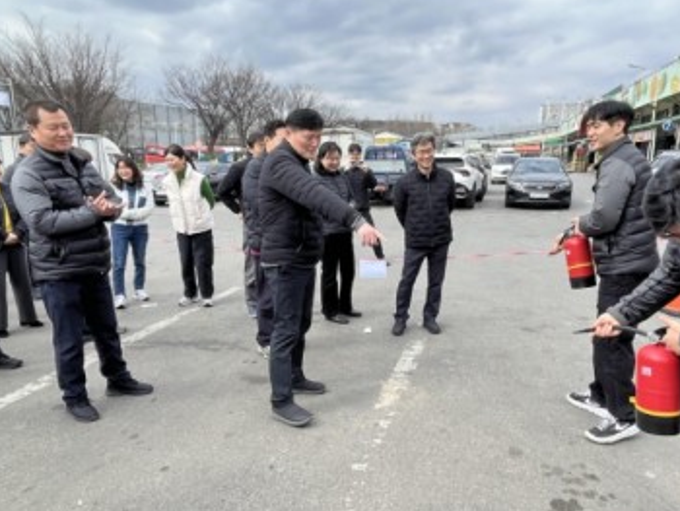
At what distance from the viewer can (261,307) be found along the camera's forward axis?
4471 mm

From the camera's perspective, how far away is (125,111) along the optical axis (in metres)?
33.5

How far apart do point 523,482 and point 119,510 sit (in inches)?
82.6

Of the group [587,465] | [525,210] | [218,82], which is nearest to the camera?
[587,465]

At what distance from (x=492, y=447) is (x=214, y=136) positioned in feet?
129

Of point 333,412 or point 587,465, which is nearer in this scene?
point 587,465

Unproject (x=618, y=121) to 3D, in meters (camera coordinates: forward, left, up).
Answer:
(3.24, -1.69, 0.81)

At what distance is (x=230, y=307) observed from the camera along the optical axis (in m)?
6.58

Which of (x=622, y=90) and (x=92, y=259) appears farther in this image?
(x=622, y=90)

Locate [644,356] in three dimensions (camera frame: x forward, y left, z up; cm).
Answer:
(226, -132, -44)

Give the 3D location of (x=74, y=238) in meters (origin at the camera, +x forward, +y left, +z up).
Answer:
(3.70, 1.72, 0.11)

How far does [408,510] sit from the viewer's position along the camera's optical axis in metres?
2.63

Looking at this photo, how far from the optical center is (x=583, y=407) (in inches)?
143

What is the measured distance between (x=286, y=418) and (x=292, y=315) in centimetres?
68

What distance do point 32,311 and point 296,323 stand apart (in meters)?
3.99

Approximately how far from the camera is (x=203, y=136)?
51633mm

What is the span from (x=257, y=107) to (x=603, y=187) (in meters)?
39.6

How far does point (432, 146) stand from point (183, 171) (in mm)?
2957

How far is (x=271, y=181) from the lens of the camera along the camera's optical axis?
3.57 metres

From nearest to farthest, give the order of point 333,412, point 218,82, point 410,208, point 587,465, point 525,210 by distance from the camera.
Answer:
point 587,465 → point 333,412 → point 410,208 → point 525,210 → point 218,82

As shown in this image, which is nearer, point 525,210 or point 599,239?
point 599,239

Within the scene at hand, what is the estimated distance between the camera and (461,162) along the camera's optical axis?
17.9 metres

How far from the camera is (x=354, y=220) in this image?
10.9ft
